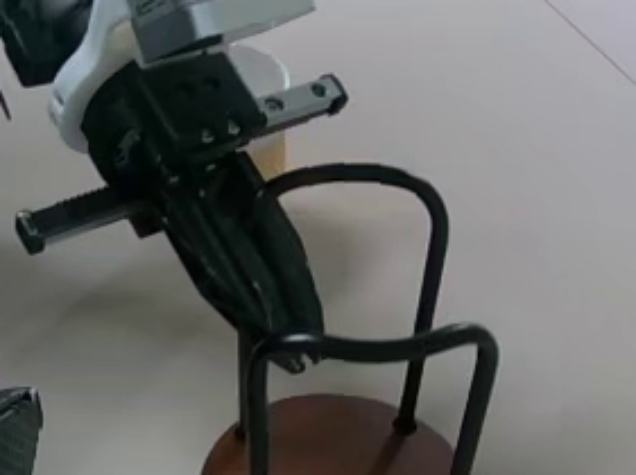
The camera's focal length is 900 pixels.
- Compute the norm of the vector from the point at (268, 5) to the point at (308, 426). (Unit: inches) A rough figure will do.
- Looks like 6 in.
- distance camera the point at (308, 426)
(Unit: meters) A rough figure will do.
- I'd say 0.34 m.
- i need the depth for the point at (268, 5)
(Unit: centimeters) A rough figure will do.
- The depth is 26 cm.
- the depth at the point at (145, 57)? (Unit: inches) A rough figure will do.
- Estimated at 11 in.
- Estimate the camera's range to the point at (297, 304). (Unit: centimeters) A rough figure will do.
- Maybe 29 cm.
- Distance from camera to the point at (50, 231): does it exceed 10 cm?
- yes
